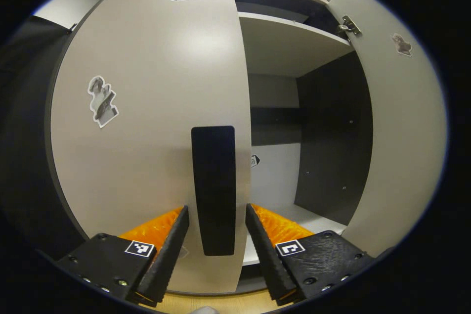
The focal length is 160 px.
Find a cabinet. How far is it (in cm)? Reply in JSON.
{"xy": [279, 46], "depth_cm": 24.7}
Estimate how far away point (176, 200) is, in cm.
14.6
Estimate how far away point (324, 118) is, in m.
0.321
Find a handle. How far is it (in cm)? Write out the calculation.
Location: (214, 190)
Edge pixels: (194, 192), (235, 190)
Span in the image = √((235 − 194)² + (192 − 190)²) = 41 px
Actual span ≈ 3.5 cm
Depth = focal length × actual span / span in the image = 160 × 3.5 / 41 = 13.7 cm
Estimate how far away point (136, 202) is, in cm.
14.2
